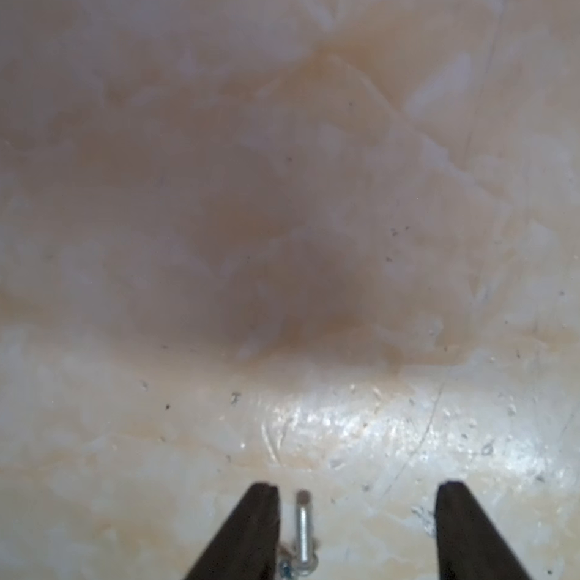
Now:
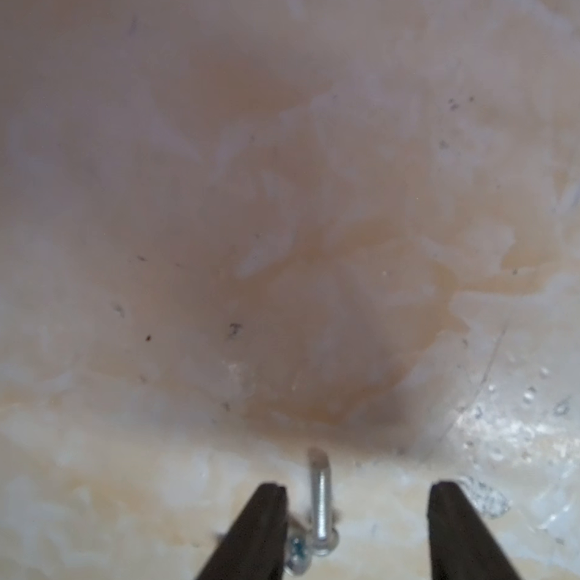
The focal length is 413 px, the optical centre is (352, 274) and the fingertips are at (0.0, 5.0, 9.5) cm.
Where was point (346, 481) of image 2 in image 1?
[324, 515]
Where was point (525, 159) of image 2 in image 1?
[448, 268]
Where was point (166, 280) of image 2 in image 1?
[182, 362]
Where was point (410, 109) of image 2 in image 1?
[363, 236]
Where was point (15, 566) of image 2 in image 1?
out of view
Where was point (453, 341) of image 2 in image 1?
[403, 401]
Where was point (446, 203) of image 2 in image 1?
[392, 300]
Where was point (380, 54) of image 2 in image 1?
[341, 199]
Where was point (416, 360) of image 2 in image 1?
[375, 417]
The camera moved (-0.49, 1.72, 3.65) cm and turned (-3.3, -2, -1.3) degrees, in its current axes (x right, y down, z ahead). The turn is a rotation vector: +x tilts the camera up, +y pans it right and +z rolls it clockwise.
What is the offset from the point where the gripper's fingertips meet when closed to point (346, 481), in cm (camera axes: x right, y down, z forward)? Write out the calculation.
Match in image 1: (324, 515)
Lens distortion: small
Without the rotation = (324, 515) rotated by (3.3, 2, 1.3) degrees = (334, 483)
Shift in x = 334 - 346 = -12 px
Pixels from centre = 334 - 352 = -18 px
Depth = (focal length * move right - pixels from centre * move ahead) / shift = (413 * (-0.49) - (-18) * 3.65) / (-12) = (-202.37 - (-65.7)) / (-12) = -136.67 / (-12) = 11.4 cm
Right of the camera: about -0.2 cm
Down from the camera: about 5.3 cm
Offset = (right, down, depth) - fingertips = (-0.2, 5.3, 11.4) - (0.0, 5.0, 9.5) = (-0.2, 0.3, 1.9) cm
Is that point where the fingertips would close? maybe
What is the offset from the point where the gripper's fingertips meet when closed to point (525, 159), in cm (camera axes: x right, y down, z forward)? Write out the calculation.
Match in image 1: (448, 268)
Lens distortion: small
Without the rotation = (448, 268) rotated by (3.3, 2, 1.3) degrees = (464, 246)
Shift in y = 246 - 159 = 87 px
Pixels from centre = 246 - 274 = -28 px
Depth = (focal length * move down - pixels from centre * move ahead) / shift = (413 * 1.72 - (-28) * 3.65) / 87 = (710.36 - (-102.2)) / 87 = 812.56 / 87 = 9.3 cm
Right of the camera: about 3.9 cm
Down from the camera: about -2.4 cm
Offset = (right, down, depth) - fingertips = (3.9, -2.4, 9.3) - (0.0, 5.0, 9.5) = (3.9, -7.4, -0.2) cm
Is that point where the fingertips would close? no
